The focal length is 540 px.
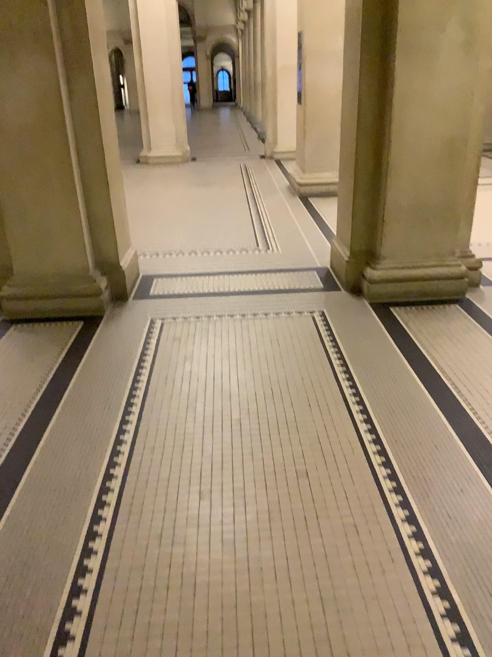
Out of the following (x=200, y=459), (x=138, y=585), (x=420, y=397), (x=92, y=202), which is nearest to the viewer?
(x=138, y=585)

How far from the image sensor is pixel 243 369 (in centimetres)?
312

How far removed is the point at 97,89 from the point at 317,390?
2.44m

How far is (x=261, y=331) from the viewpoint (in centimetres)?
360

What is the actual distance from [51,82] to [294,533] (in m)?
3.01

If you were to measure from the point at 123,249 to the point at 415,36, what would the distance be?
8.23ft

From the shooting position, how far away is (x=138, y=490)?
2.21 meters

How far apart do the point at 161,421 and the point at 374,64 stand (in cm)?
270

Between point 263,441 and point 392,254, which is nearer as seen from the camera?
point 263,441

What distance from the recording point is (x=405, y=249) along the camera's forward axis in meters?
3.90

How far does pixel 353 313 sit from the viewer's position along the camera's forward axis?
386 cm

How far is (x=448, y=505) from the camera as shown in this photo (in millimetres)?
2064

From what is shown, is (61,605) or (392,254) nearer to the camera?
(61,605)

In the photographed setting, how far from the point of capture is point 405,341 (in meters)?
3.41

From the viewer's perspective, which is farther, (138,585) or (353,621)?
(138,585)

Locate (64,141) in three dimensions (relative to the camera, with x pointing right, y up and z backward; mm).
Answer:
(-1176, 1169, -3535)

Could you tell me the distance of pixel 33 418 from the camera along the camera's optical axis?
272 cm

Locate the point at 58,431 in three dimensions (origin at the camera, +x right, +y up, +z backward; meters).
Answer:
(-0.89, -0.53, -2.61)

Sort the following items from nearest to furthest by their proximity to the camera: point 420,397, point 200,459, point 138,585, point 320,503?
point 138,585, point 320,503, point 200,459, point 420,397

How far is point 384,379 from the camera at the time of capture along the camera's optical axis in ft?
9.75

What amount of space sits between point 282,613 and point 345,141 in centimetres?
340

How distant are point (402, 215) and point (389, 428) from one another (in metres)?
1.82

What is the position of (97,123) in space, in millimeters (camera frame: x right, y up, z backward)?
(-995, 1334, -3666)
